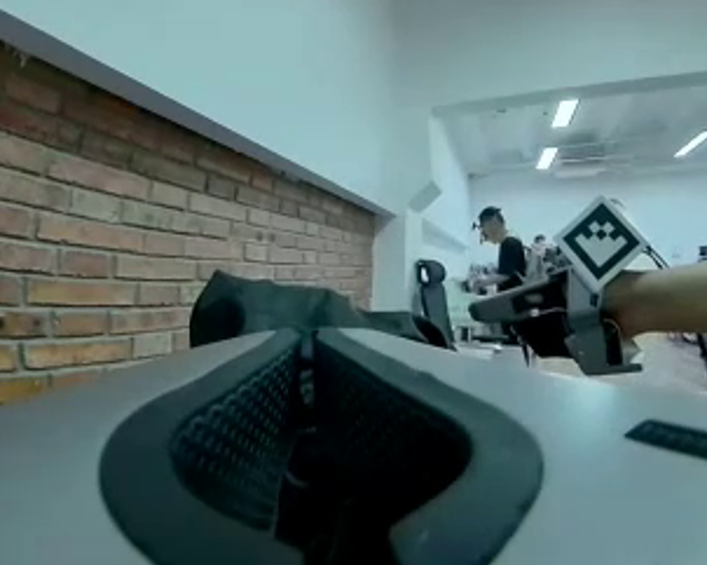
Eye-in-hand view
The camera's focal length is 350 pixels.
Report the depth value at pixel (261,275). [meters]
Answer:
The camera is 1.12 meters from pixel (261,275).
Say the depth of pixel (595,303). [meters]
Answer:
Maybe 0.31 meters.
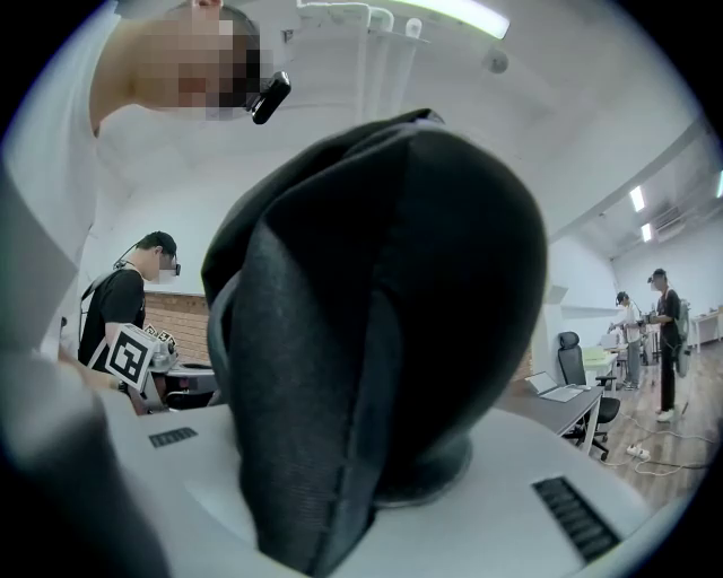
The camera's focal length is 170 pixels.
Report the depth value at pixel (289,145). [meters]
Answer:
The camera is 1.34 meters from pixel (289,145).
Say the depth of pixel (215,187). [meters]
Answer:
Maybe 1.21 meters.
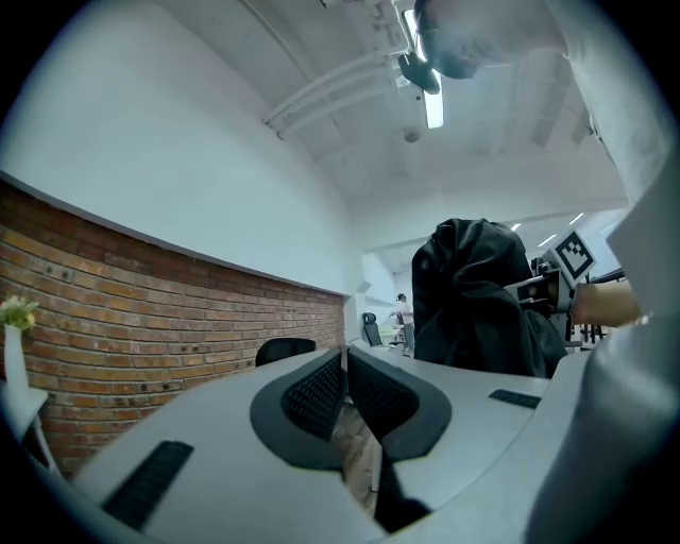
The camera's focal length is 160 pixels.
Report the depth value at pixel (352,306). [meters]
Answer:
The camera is 2.21 meters from pixel (352,306).
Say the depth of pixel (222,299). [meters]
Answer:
Maybe 0.80 meters.
